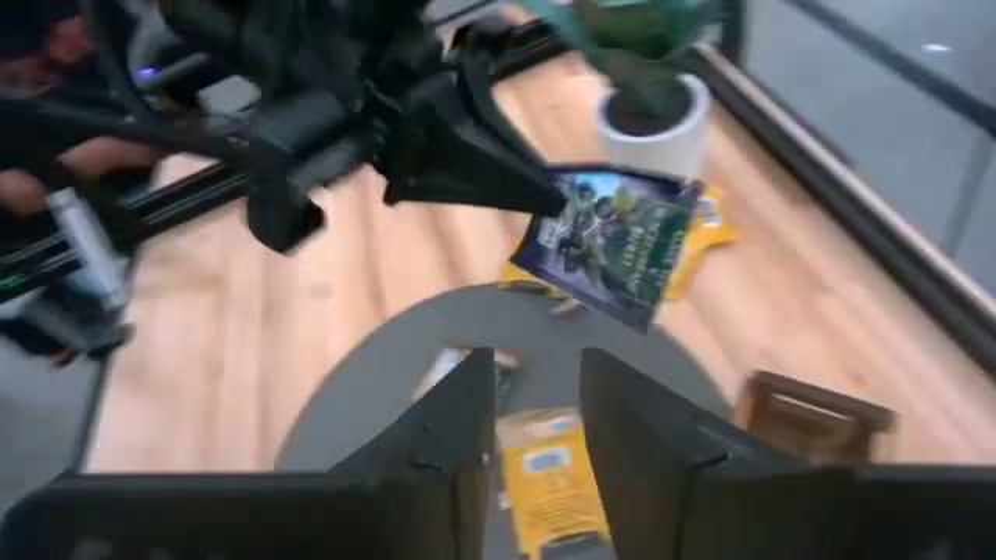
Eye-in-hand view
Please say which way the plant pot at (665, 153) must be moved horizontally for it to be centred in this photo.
left

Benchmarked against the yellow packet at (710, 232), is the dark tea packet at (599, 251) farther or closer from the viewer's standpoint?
closer

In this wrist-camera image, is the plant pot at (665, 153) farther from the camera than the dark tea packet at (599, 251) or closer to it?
farther

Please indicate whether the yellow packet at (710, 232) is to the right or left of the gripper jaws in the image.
right

